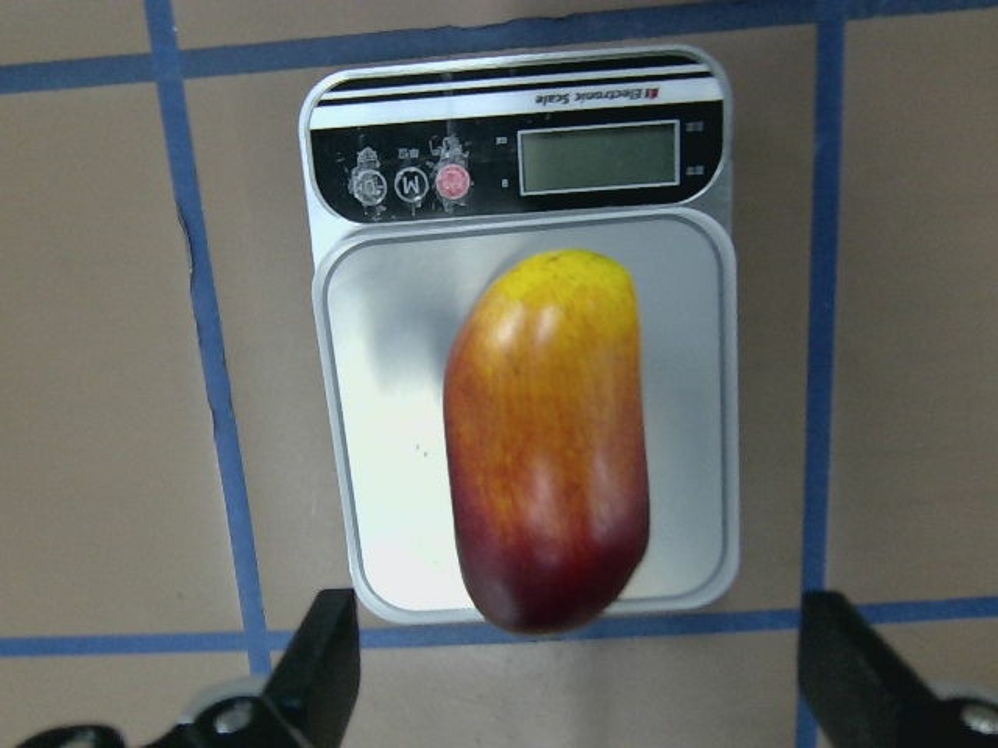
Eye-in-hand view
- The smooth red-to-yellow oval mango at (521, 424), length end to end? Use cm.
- Roughly 10.9 centimetres
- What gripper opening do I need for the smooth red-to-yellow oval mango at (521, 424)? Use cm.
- Roughly 5.6 centimetres
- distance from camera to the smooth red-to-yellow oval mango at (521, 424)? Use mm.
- Roughly 194 millimetres
